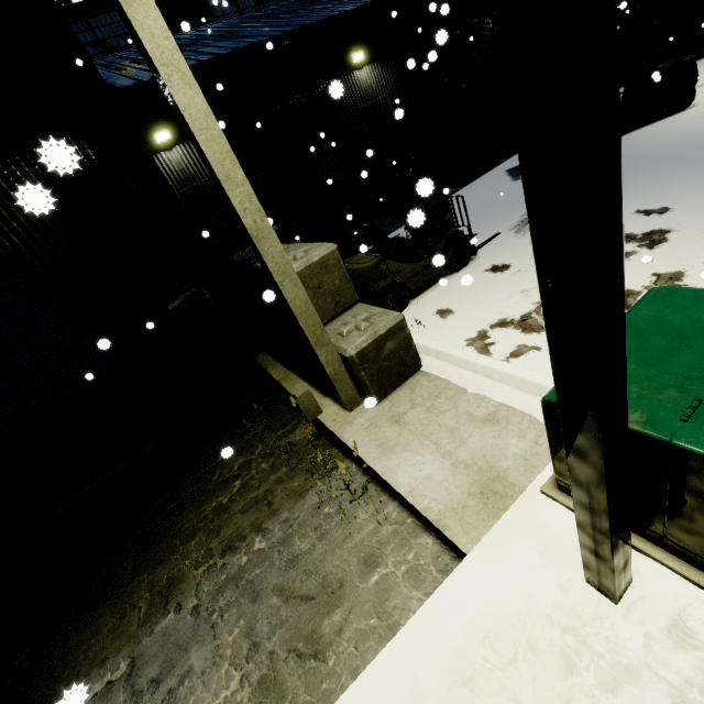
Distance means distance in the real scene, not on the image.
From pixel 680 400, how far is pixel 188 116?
4180 mm

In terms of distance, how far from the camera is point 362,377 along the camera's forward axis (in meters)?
4.60

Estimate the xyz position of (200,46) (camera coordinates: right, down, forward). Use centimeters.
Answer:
(-405, -818, 943)

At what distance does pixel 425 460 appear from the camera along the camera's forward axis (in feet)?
12.4

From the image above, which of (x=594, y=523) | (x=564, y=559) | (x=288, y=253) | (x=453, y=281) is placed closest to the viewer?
(x=594, y=523)

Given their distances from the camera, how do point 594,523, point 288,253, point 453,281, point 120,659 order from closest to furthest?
point 594,523 → point 120,659 → point 288,253 → point 453,281

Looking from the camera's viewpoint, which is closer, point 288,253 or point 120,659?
point 120,659

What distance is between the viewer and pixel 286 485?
4.96 metres

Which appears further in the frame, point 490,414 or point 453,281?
point 453,281

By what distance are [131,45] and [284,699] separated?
2046 cm

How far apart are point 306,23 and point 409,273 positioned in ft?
25.2

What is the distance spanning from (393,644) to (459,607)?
50 cm

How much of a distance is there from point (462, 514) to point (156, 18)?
16.2 feet

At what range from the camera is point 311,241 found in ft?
45.1

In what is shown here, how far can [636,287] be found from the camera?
4.48 meters

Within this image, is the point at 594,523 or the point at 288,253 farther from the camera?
the point at 288,253

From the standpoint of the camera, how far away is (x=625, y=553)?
1.89 metres

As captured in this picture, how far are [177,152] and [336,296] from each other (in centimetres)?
1200

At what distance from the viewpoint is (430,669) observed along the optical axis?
217cm

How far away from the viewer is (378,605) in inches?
122

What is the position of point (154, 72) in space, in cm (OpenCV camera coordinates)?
(-173, -246, 309)

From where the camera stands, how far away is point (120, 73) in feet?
28.8

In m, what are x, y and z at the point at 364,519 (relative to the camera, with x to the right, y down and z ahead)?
(0.14, 1.87, 3.92)
